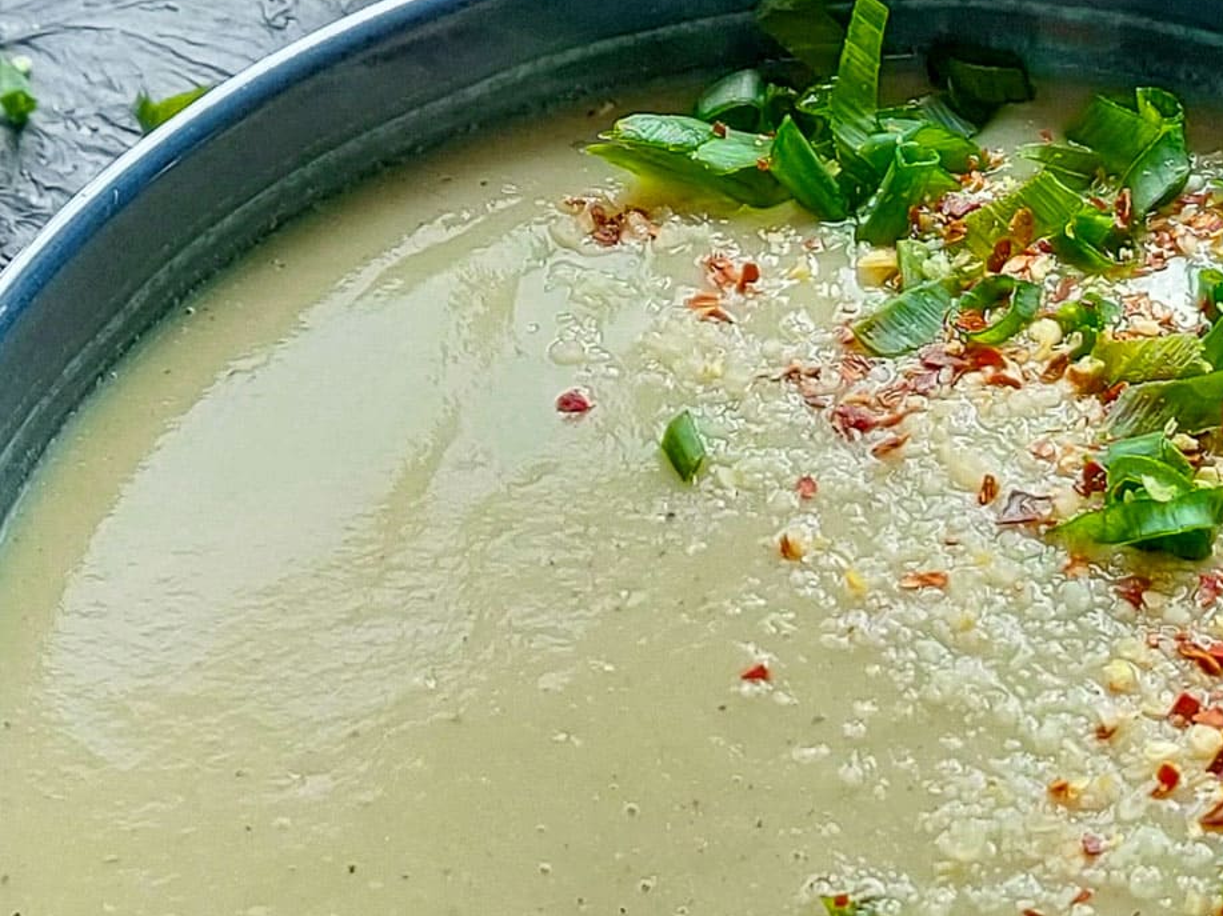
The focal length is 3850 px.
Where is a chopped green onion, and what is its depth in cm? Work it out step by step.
Pixel: (692, 156)
Edges: (586, 146), (782, 183)
Apparent size = √((782 − 586)² + (183 − 146)²) = 199 px
True size ≈ 2.0 cm
Distance = focal length × true size ÷ apparent size = 3850 × 2.0 ÷ 199 = 38.7 cm
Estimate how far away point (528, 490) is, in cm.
36.3
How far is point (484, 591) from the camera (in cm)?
35.6
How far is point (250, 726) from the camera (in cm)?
35.0
